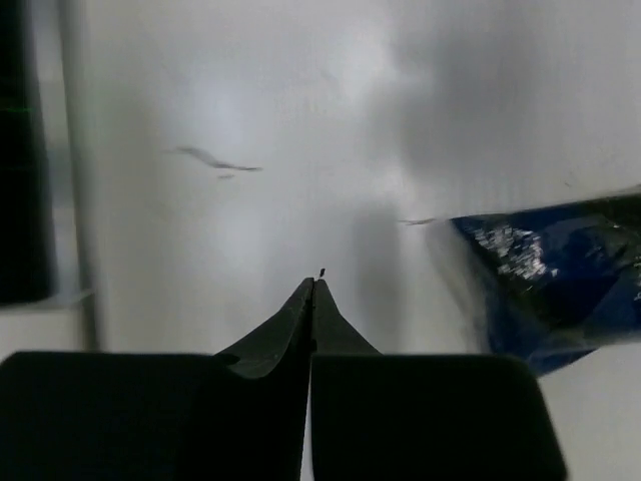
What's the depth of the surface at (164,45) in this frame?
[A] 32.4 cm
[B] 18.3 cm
[B] 18.3 cm
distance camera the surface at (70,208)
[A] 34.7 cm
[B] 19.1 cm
[B] 19.1 cm
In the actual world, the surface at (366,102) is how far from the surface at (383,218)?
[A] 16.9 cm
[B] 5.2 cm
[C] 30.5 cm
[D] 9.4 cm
[B] 5.2 cm
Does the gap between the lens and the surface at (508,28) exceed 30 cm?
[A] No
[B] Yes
[A] No
